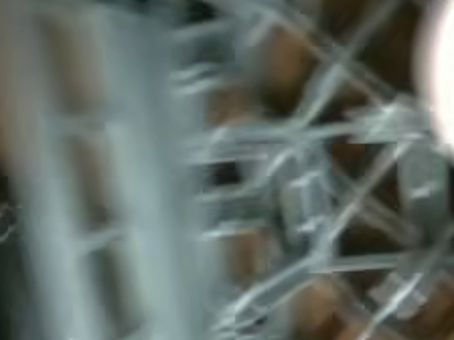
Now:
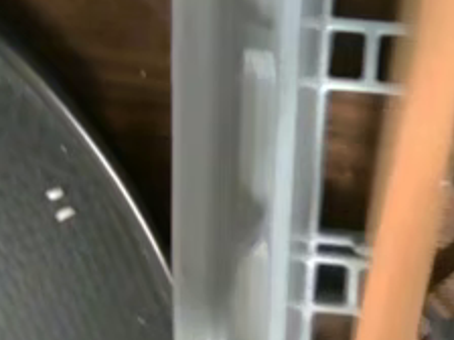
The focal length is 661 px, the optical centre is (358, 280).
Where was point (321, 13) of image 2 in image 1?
[189, 191]
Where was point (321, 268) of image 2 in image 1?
out of view
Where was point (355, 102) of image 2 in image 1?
[237, 235]
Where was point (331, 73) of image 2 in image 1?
[213, 222]
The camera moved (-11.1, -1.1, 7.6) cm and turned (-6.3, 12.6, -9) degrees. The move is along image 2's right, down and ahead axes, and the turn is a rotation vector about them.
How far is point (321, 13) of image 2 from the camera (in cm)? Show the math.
In image 1: (189, 191)
Lens distortion: small
With the camera's turn undone = (189, 191) rotated by (6.3, -12.6, 9) degrees = (41, 64)
Shift in x = 41 - 321 = -280 px
Pixels from centre = 41 - 358 = -317 px
Depth = (focal length * move right - pixels from centre * move ahead) / shift = (661 * (-11.1) - (-317) * 7.6) / (-280) = (-7337.1 - (-2409.2)) / (-280) = -4927.9 / (-280) = 17.6 cm
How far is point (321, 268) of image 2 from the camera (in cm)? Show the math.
In image 1: out of view, so can't triangulate
Depth by eye: about 20.6 cm
